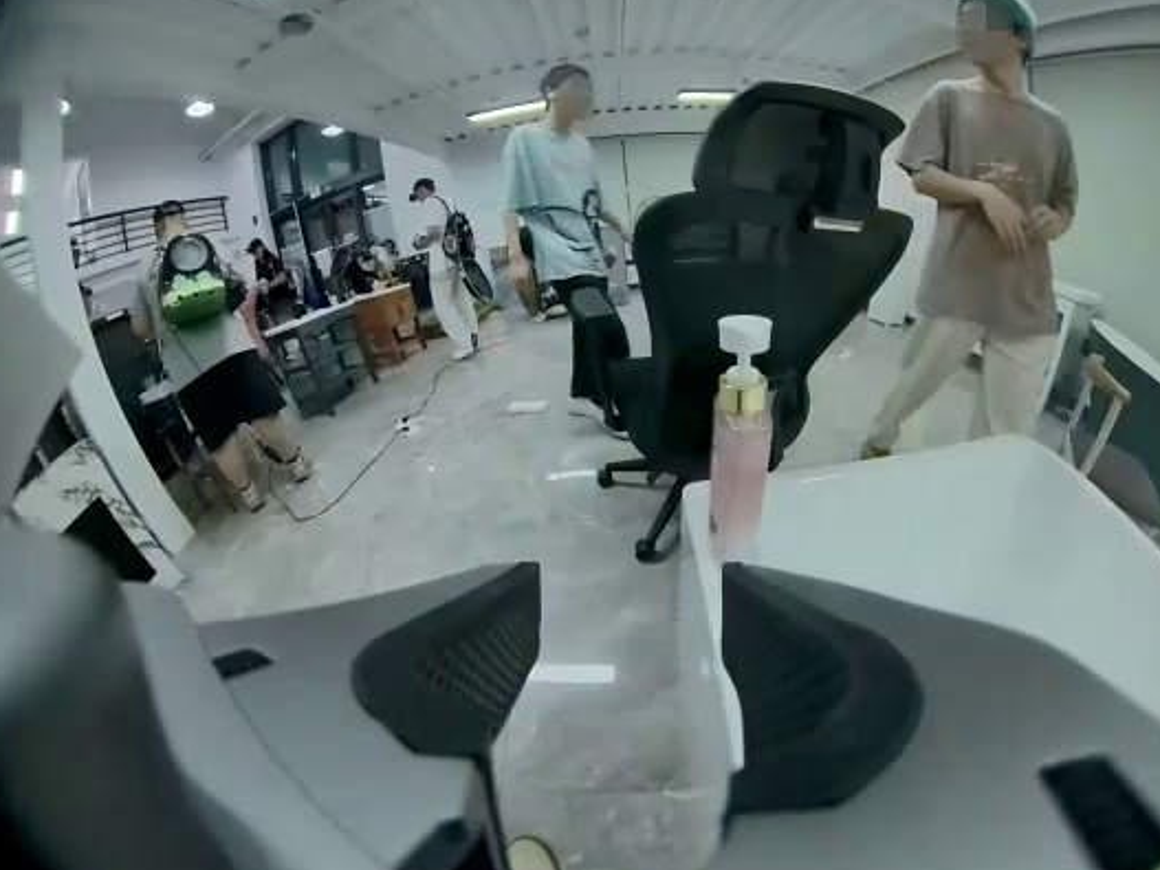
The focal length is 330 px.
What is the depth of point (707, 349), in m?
0.565
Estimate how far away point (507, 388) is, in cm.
218.0
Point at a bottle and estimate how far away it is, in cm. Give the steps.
Position in the image: (740, 439)
Opposite edges: (714, 437), (771, 441)
Size in the image = √((771 - 714)² + (441 - 437)²) = 57 px
Actual size ≈ 4.4 cm
Distance = focal length × actual size / size in the image = 330 × 4.4 / 57 = 25.5 cm
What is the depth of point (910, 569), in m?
0.274
